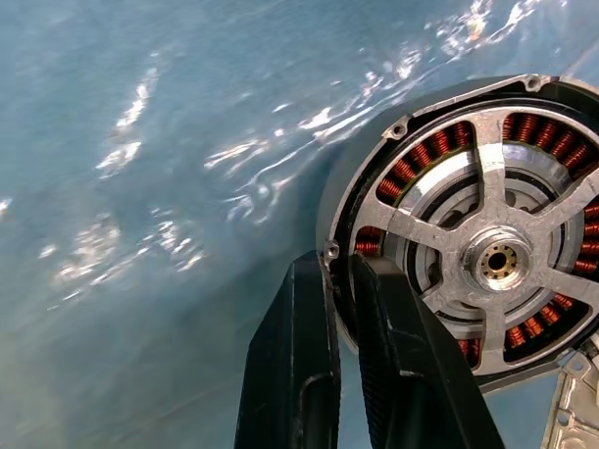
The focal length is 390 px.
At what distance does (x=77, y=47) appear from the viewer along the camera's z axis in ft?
0.349

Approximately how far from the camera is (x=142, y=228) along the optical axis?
0.114 metres

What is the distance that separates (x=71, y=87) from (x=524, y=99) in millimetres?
118

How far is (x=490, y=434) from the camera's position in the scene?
0.177 ft

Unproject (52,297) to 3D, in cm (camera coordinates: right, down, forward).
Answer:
(-7.0, 2.1, 10.7)

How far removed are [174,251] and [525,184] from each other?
0.098 meters

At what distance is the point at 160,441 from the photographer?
0.118 metres

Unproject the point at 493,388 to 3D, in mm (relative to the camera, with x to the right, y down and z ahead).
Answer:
(53, 45, 105)

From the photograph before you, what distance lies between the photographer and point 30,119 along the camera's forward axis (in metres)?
0.104

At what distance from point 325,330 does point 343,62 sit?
0.319 ft

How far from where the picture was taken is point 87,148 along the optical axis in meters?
0.108

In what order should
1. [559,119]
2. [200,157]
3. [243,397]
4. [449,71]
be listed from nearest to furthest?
[243,397] → [559,119] → [200,157] → [449,71]

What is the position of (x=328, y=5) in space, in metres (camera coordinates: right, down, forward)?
(0.010, -0.073, 0.128)

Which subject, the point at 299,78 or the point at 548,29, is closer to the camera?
the point at 299,78

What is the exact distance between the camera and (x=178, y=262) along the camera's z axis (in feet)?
0.384

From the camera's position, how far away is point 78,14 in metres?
0.106

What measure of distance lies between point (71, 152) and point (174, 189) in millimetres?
30

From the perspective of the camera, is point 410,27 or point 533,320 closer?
point 533,320

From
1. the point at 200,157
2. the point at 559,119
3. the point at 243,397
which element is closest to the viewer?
the point at 243,397

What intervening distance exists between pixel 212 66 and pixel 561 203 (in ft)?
0.337

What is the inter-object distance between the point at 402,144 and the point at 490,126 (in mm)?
20

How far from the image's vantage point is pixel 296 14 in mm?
125

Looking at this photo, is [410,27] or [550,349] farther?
[410,27]
